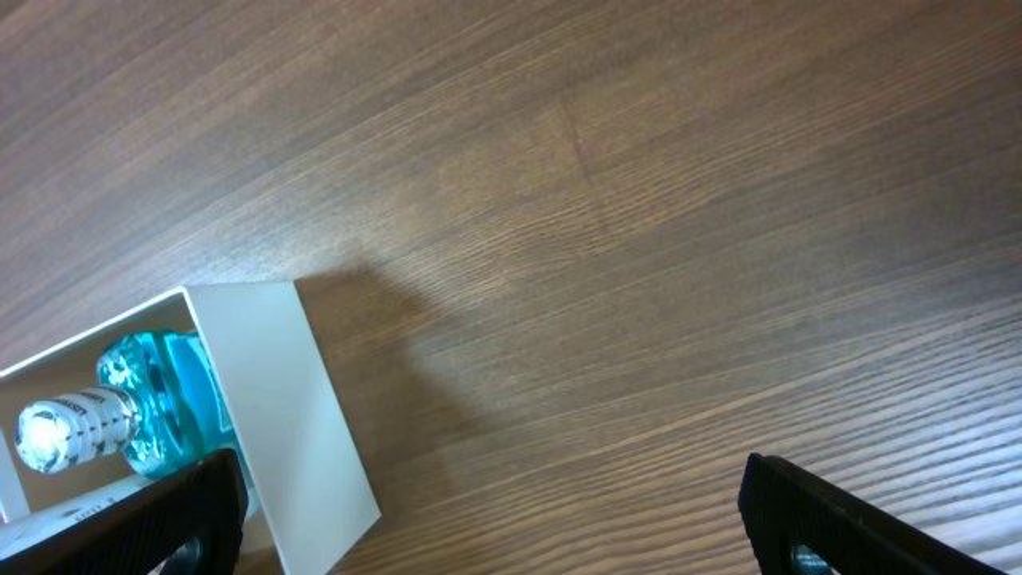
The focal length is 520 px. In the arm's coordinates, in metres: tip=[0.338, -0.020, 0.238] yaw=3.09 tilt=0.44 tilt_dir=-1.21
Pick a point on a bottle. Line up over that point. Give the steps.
Bottle: at (150, 416)
Going straight down, the gripper lands at: (579, 329)
Gap right in the picture ≈ -0.201 m
Gap up in the picture ≈ -0.034 m
Picture right, in the arm's axes = (cos(yaw), sin(yaw)) = (cos(3.09), sin(3.09)) = (-0.999, 0.052)
Picture up, in the arm's axes = (-sin(yaw), cos(yaw)) = (-0.052, -0.999)
Move = gap right · picture right + gap up · picture up = -0.201 · (-0.999, 0.052) + (-0.034) · (-0.052, -0.999) = (0.203, 0.024) m
Goal = tip + move = (0.338, -0.020) + (0.203, 0.024) = (0.541, 0.004) m
Length of the move = √(0.203² + 0.024²) = 0.204 m
Lined up before the move (within 0.02 m)? 0.204 ≥ 0.02, so no
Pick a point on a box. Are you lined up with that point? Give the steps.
Box: at (246, 317)
Going straight down, the gripper lands at: (579, 329)
Gap right in the picture ≈ -0.202 m
Gap up in the picture ≈ 0.009 m
Picture right, in the arm's axes = (cos(yaw), sin(yaw)) = (cos(3.09), sin(3.09)) = (-0.999, 0.052)
Picture up, in the arm's axes = (-sin(yaw), cos(yaw)) = (-0.052, -0.999)
Move = gap right · picture right + gap up · picture up = -0.202 · (-0.999, 0.052) + 0.009 · (-0.052, -0.999) = (0.201, -0.019) m
Goal = tip + move = (0.338, -0.020) + (0.201, -0.019) = (0.539, -0.039) m
Length of the move = √(0.201² + (-0.019)²) = 0.202 m
Lined up (within 0.02 m)? 0.202 ≥ 0.02, so no
